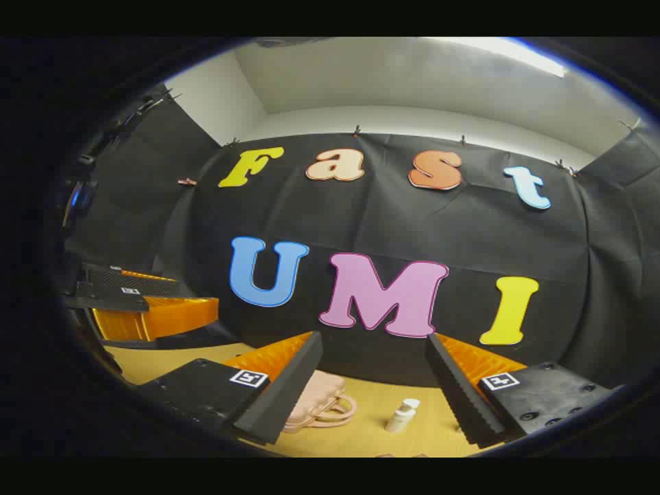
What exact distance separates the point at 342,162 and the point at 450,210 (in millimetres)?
476

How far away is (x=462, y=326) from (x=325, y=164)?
2.804ft

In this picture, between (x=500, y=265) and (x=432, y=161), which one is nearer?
(x=500, y=265)

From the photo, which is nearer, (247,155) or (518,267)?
(518,267)

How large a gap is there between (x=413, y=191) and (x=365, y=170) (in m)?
0.21

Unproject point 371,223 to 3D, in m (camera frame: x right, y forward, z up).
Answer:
(0.133, 0.669, 0.091)

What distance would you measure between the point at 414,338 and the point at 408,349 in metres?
0.05

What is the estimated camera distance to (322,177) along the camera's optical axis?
80.7 centimetres

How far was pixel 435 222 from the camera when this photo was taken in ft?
1.96

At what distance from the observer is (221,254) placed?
0.77m

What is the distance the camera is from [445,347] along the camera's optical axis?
9.8 centimetres

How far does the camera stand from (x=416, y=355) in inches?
20.94

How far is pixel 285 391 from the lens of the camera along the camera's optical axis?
0.232ft

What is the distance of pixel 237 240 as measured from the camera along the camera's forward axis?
30.69 inches

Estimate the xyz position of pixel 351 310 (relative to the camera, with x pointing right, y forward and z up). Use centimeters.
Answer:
(6.3, 62.5, -22.2)

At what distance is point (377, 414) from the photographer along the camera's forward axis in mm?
425
